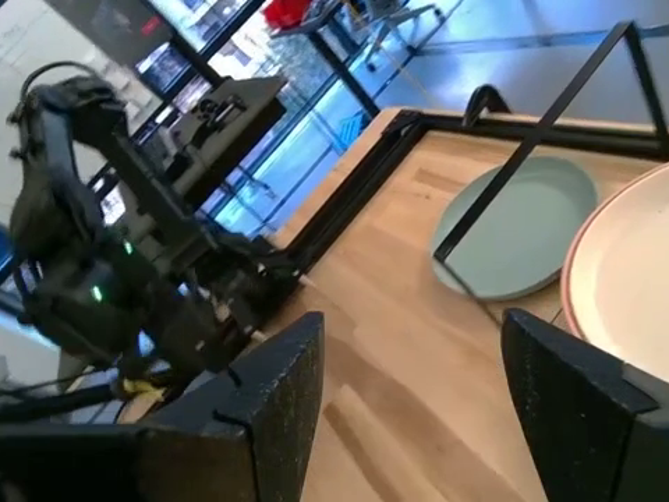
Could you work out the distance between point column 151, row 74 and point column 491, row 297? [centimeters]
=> roughly 319.0cm
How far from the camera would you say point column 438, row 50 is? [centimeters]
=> Somewhere near 313.7cm.
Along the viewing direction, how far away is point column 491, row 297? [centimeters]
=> It's 43.8cm away.
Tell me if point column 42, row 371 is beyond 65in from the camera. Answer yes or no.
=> Yes
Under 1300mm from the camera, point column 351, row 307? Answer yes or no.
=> Yes
